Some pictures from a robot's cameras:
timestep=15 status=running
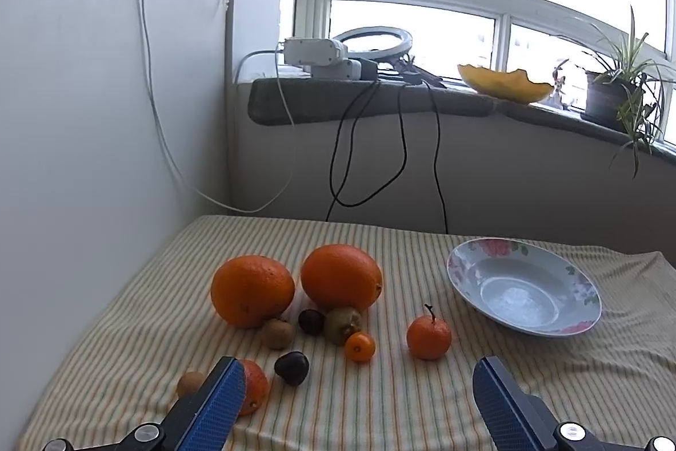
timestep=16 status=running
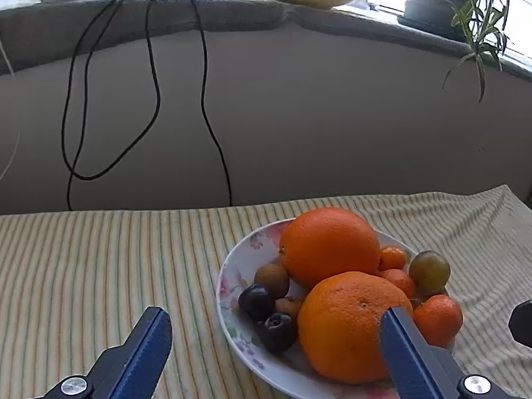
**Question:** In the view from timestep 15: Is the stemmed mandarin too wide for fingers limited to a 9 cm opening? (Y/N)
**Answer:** N

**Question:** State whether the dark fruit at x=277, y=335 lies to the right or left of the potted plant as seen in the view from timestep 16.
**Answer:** left

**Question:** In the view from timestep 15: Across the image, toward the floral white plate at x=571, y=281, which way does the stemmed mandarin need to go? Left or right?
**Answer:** right

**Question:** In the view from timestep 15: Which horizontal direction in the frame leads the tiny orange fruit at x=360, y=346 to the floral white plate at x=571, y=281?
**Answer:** right

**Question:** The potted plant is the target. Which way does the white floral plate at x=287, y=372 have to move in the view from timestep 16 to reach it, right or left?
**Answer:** right

